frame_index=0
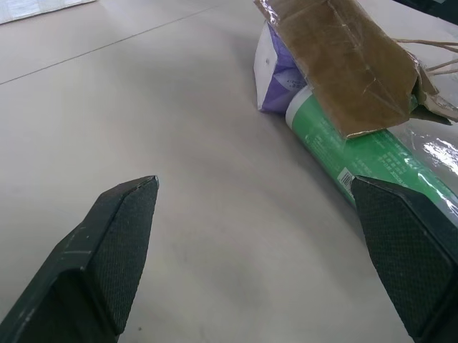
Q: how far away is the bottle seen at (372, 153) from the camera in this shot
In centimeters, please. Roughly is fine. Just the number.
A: 17
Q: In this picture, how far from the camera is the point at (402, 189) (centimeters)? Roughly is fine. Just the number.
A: 8
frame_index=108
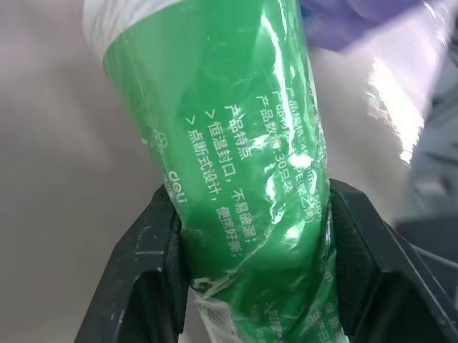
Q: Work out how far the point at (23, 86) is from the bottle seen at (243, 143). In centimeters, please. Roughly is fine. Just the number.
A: 7
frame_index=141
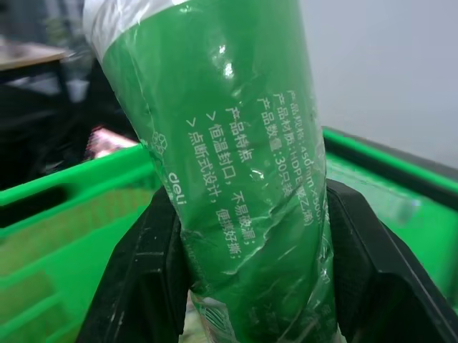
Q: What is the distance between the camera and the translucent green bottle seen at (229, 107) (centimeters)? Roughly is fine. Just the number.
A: 6
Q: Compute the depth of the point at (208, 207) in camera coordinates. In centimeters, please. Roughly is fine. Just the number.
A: 6
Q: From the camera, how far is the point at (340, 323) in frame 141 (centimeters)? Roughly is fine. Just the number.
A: 7
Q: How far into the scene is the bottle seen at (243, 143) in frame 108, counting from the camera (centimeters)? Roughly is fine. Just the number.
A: 6
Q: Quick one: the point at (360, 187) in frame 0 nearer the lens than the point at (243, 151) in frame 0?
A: yes
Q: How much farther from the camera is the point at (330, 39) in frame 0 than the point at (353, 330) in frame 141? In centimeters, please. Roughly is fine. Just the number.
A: 14
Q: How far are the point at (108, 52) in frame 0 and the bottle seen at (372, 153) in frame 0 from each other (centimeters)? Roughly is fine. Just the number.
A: 24
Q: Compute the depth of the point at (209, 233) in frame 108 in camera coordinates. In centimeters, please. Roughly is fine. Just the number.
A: 6
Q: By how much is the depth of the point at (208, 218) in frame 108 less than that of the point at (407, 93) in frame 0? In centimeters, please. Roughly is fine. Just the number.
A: 12
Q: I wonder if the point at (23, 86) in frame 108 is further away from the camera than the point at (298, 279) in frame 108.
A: yes
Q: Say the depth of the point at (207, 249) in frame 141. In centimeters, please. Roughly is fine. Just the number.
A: 6
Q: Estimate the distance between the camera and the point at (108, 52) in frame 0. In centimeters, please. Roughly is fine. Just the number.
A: 26
